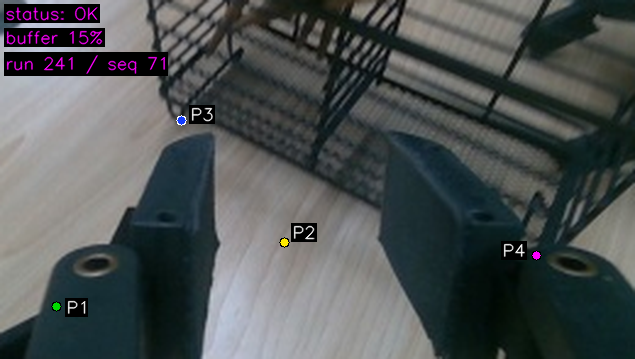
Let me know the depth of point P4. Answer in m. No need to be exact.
0.07 m.
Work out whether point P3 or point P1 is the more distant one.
Point P3.
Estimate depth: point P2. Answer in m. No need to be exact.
0.27 m.
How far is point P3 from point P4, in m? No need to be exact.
0.26 m.
